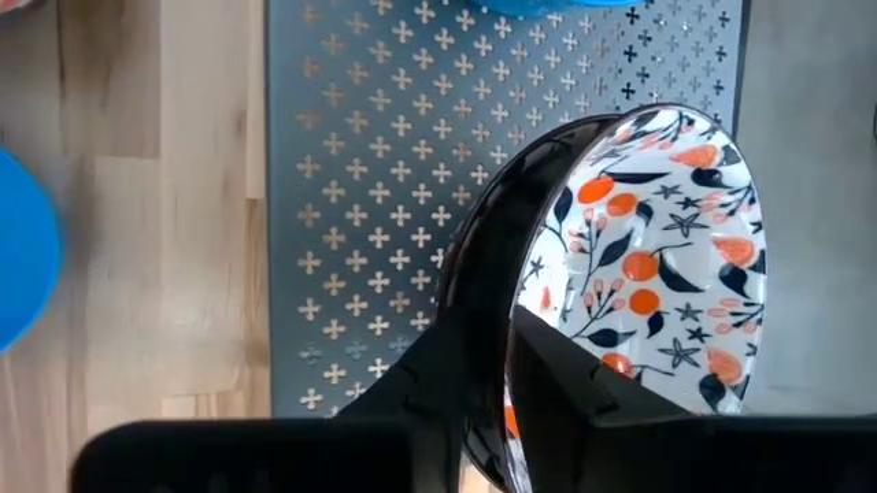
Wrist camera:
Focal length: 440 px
- Check whether the floral mini bowl seen at x=658, y=262 sits less than 46 mm away from the jaw tips. True or false?
- False
